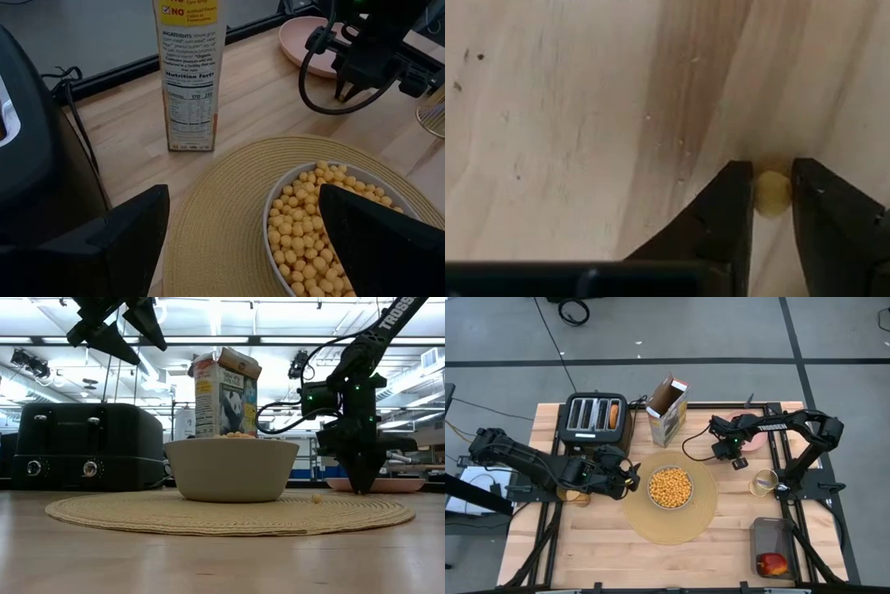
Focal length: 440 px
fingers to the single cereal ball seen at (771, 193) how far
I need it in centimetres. Distance from the claw tips to the single cereal ball seen at (771, 193) is estimated at 0.8 centimeters.
